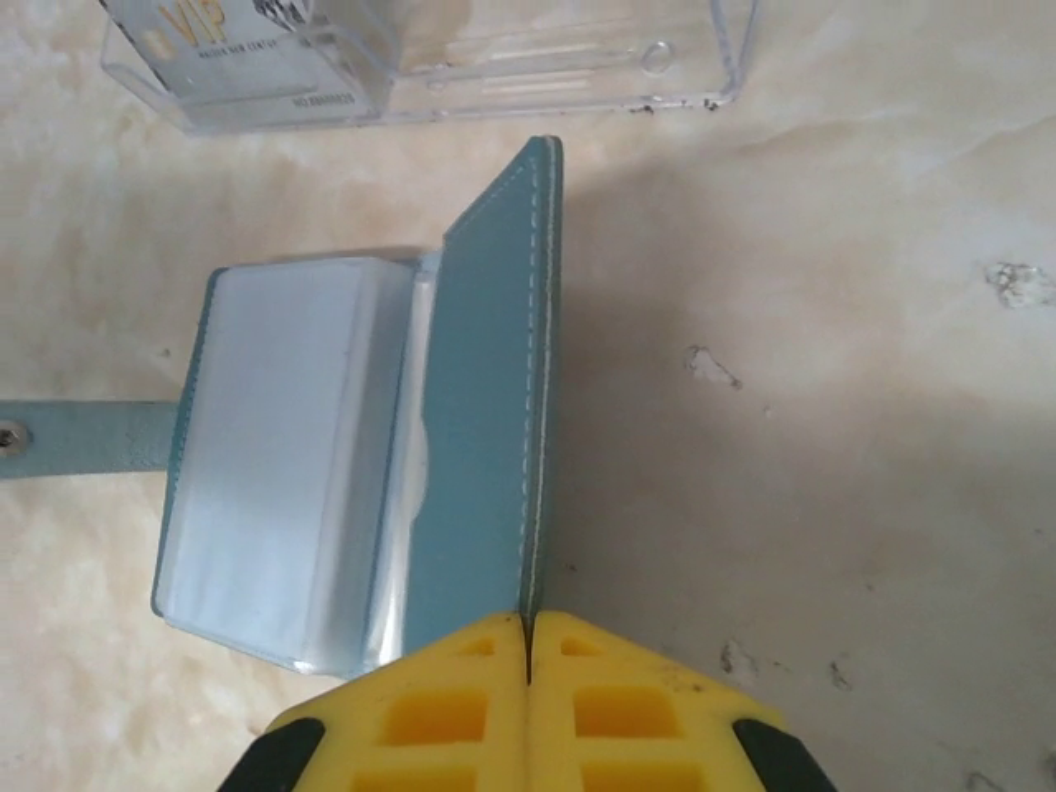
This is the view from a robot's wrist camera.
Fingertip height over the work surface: 4 cm
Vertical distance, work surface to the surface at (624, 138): 0 cm
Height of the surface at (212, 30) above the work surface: 3 cm
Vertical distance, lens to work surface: 12 cm
